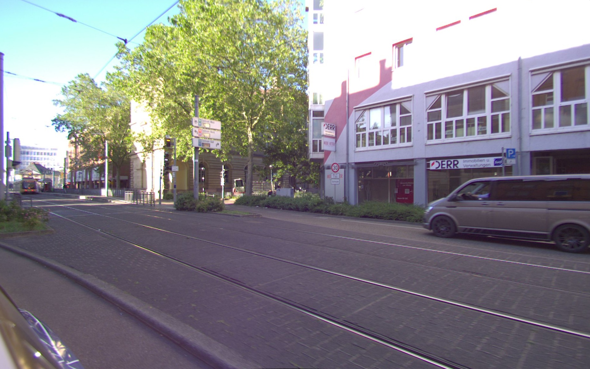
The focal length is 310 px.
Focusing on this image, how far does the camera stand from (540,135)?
12.7 meters

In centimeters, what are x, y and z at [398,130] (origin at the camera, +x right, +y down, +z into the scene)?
(603, -287, 1716)

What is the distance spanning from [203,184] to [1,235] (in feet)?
116

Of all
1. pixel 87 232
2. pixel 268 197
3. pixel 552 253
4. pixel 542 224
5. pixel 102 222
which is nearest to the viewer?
pixel 552 253

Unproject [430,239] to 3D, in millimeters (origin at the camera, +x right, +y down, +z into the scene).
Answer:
(4042, 1555, 8826)

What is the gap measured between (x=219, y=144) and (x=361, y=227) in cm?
1058

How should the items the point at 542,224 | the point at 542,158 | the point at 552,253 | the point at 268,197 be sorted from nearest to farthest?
the point at 552,253 < the point at 542,224 < the point at 542,158 < the point at 268,197

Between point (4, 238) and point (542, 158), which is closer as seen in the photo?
point (4, 238)

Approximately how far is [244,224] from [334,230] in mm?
3406

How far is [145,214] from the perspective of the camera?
14.7 metres

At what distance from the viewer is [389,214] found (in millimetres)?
15032

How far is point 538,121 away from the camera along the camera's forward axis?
13.2 metres

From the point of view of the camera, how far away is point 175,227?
9950 millimetres

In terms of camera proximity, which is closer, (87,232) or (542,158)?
(87,232)

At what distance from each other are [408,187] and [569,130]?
8.67 metres

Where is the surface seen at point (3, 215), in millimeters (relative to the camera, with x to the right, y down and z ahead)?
(-9717, 1049, 10388)

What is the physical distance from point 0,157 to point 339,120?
16.8 meters

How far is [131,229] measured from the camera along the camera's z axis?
943 cm

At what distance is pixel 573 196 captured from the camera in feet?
24.1

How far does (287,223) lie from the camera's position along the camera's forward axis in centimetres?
1137

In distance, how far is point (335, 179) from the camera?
60.3ft

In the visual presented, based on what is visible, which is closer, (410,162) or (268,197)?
(410,162)

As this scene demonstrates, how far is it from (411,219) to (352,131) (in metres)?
7.17
